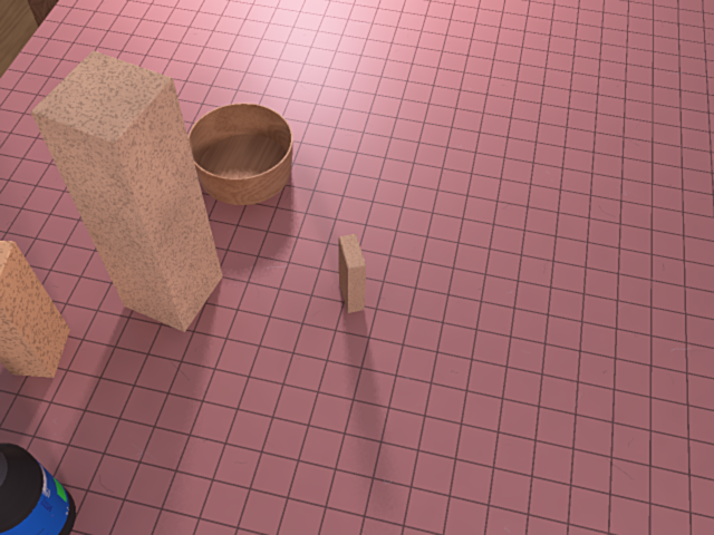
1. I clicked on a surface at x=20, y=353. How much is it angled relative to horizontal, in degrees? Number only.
90
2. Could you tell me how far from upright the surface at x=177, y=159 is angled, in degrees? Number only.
0
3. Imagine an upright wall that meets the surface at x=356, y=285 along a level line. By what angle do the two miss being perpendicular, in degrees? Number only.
90
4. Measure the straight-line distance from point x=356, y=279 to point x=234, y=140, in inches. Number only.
8
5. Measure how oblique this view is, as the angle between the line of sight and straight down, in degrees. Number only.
34
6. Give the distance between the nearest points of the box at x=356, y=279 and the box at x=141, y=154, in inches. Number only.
4
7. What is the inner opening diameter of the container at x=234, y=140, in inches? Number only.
3
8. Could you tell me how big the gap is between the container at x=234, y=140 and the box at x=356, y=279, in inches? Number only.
4
